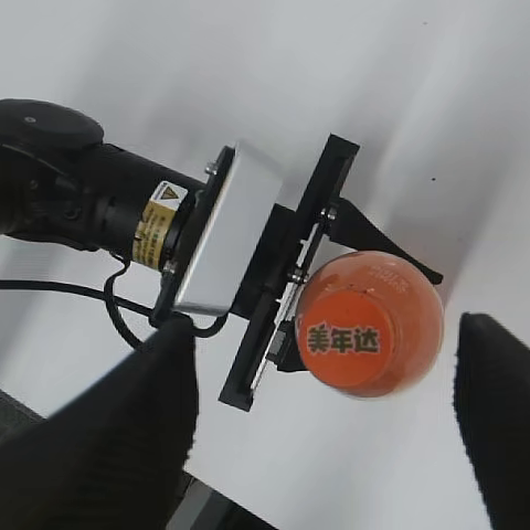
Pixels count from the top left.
1. Robot, how far are your fingertips from the cap at (350, 337), in centimetres? Digits only.
4.1
